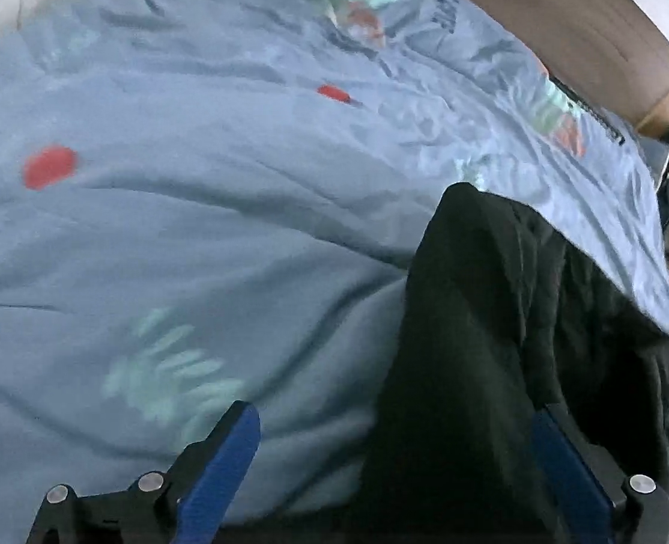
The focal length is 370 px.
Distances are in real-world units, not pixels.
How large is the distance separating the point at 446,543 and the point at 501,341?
98 millimetres

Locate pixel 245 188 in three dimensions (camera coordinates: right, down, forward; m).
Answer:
(-0.066, -0.061, 0.262)

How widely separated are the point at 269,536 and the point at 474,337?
13.0 centimetres

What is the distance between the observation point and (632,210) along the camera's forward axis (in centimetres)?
68.8

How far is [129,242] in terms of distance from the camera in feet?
0.670

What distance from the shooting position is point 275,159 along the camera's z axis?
0.292 m

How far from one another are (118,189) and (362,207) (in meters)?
0.191

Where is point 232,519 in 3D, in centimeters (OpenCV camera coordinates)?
(-5.2, 10.9, 13.6)

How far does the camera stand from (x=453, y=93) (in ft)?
1.867

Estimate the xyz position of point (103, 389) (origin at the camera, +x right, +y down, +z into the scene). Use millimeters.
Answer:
(-121, 55, 155)

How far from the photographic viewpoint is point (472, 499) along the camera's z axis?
0.407 ft

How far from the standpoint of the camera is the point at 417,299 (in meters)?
0.190

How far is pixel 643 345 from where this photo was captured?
20.7cm

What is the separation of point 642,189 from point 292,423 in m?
1.052

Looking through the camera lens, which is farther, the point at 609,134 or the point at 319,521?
the point at 609,134

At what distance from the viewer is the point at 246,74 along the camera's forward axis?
14.00 inches

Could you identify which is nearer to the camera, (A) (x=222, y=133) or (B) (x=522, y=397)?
(B) (x=522, y=397)

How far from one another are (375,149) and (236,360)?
25.5cm

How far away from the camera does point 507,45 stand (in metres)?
0.716

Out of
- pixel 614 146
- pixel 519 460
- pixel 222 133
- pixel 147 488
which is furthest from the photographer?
pixel 614 146

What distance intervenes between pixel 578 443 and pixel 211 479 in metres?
0.091

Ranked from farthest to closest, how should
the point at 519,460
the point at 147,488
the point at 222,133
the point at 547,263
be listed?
the point at 222,133
the point at 547,263
the point at 519,460
the point at 147,488

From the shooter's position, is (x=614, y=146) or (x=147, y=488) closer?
(x=147, y=488)
